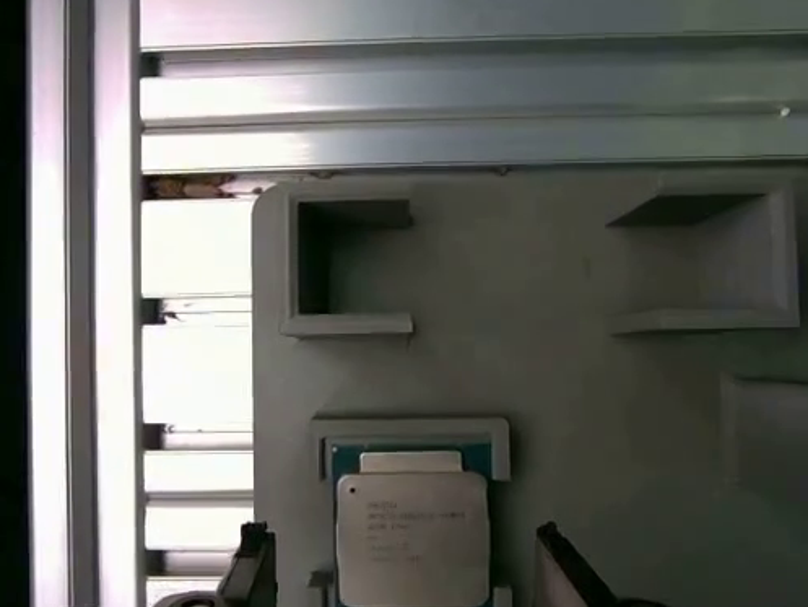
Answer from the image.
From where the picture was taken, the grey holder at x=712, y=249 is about 184 millimetres away.
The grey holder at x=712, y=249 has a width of 46 millimetres.
